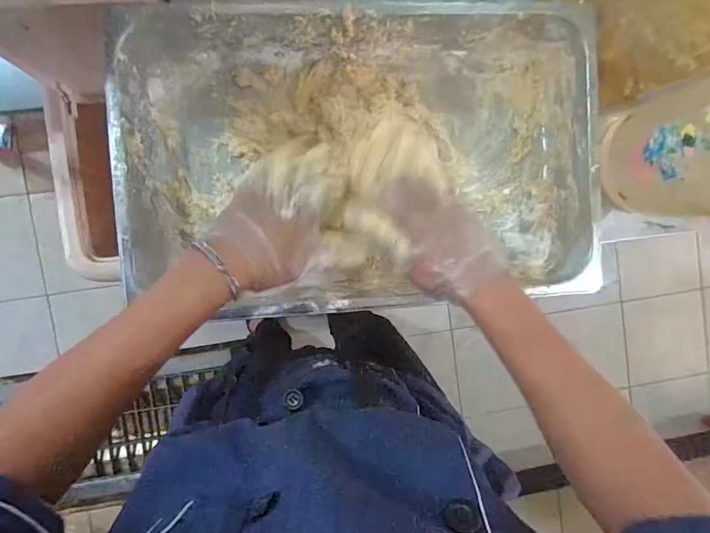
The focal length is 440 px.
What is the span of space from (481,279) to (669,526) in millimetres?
217

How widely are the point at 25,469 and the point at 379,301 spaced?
0.33 meters

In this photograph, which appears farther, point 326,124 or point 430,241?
point 326,124

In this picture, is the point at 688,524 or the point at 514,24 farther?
the point at 514,24

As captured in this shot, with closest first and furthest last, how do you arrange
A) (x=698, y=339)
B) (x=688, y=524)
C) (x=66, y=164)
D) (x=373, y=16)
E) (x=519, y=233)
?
(x=688, y=524) → (x=373, y=16) → (x=519, y=233) → (x=66, y=164) → (x=698, y=339)

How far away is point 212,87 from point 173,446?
0.38m

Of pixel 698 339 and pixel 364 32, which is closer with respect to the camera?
pixel 364 32

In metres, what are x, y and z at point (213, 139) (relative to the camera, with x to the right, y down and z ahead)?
(-0.166, -0.149, 0.504)

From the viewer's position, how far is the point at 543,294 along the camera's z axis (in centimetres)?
50.9

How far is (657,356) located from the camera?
5.123ft

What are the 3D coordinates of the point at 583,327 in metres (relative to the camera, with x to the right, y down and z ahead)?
(0.804, 0.212, 1.562)

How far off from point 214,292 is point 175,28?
344 mm

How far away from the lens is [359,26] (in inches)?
18.47

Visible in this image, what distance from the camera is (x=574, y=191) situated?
525mm

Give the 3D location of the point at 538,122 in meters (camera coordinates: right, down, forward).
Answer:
(0.232, -0.183, 0.553)

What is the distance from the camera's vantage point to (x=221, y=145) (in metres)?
0.51

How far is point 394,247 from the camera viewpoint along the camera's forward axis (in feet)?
1.36

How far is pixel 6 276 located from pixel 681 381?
2.30m

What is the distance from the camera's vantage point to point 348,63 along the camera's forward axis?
505 mm

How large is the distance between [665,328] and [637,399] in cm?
26.8

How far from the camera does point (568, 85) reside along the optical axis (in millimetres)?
510

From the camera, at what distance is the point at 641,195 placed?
0.53m

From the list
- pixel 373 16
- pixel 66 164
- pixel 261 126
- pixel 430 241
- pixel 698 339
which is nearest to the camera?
pixel 430 241
